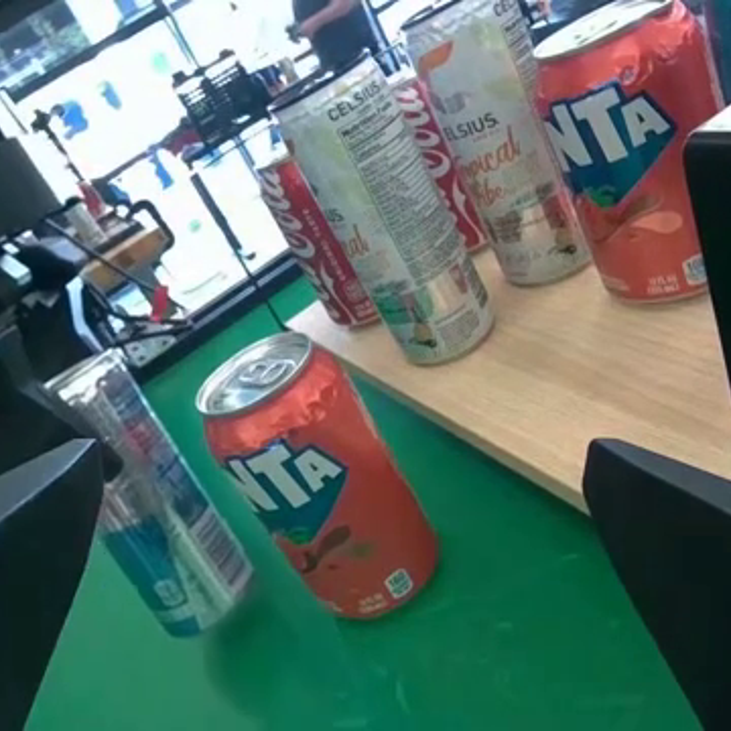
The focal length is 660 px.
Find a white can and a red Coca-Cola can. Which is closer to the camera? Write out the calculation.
White can: at (348, 133), depth ≈ 29.6 cm
Red Coca-Cola can: at (285, 189), depth ≈ 39.8 cm
Compare the depths: 29.6 < 39.8
Answer: white can
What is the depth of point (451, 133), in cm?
34.0
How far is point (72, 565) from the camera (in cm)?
9.3
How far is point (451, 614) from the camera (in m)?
0.279
